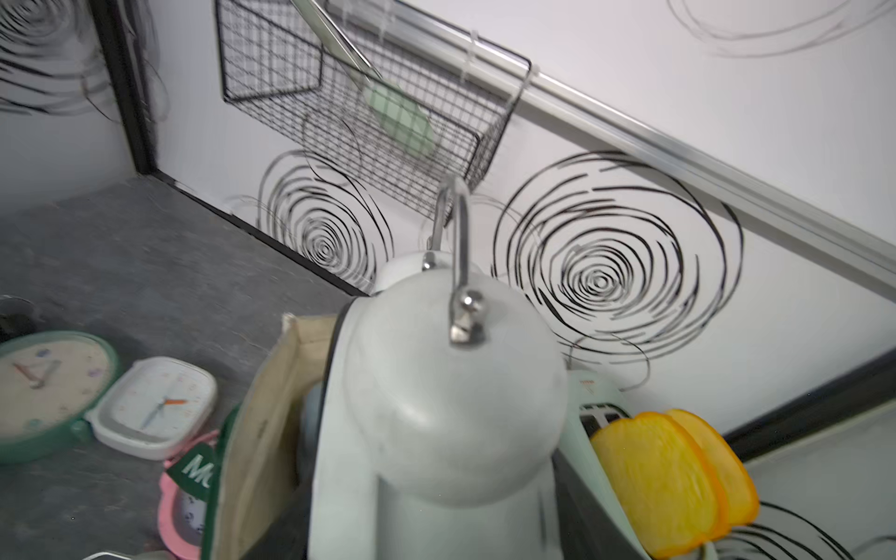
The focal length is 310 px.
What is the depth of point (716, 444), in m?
0.302
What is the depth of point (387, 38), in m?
0.382
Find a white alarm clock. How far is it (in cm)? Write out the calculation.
Position in the image: (154, 409)
Opposite edges: (122, 377), (189, 439)
Span in pixels = sqrt((189 - 122)**2 + (439 - 377)**2) = 91 px
Real span ~ 9.9 cm
Distance = focal length * real span / span in pixels = 310 * 9.9 / 91 = 33.7 cm
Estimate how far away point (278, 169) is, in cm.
59.7
